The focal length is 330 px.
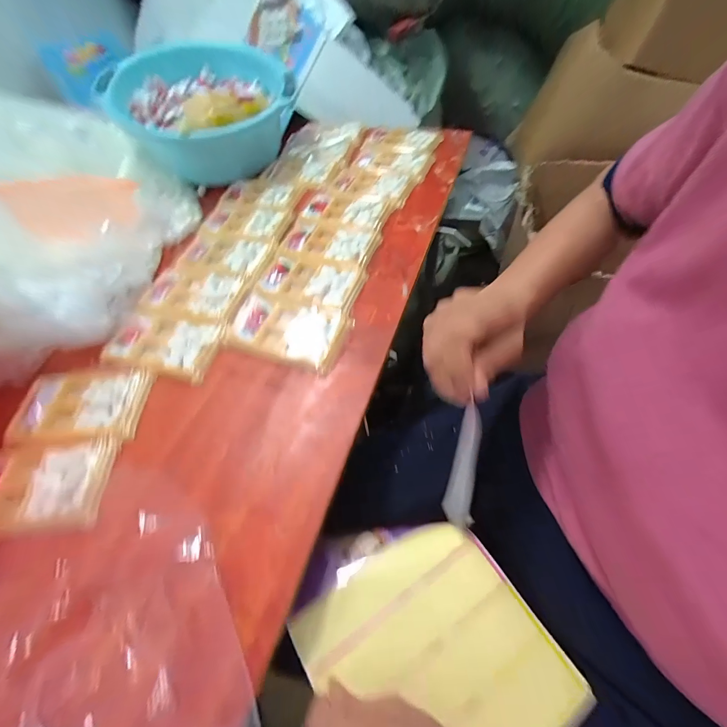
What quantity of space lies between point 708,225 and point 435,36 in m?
1.005

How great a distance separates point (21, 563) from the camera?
0.877ft

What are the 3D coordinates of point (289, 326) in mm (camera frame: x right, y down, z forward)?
(-86, -43, 382)

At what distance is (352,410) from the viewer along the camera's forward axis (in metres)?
0.334

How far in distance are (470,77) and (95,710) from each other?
4.743ft

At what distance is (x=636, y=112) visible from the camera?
0.811 metres

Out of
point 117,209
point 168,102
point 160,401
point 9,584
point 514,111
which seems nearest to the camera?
point 9,584

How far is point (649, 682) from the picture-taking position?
9.38 inches

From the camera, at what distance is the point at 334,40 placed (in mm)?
659

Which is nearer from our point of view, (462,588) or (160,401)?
(462,588)

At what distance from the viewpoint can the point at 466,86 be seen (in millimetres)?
1024

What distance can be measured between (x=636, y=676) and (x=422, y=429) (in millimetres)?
251

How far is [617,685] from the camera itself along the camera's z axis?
0.796 ft

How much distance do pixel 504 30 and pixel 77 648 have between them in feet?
4.723

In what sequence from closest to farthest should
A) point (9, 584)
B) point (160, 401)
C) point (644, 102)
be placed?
point (9, 584)
point (160, 401)
point (644, 102)

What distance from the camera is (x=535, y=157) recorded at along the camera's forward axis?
92.5 centimetres

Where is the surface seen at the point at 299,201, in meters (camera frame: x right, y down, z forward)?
(-0.107, -0.271, 0.548)

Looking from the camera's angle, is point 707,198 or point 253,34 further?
point 253,34

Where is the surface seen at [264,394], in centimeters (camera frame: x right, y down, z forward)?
(-10.6, 3.3, 35.3)

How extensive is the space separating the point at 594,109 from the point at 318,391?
103.4 centimetres

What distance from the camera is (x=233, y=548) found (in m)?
0.266

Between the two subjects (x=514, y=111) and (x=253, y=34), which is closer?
(x=253, y=34)

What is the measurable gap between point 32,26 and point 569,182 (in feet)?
4.757
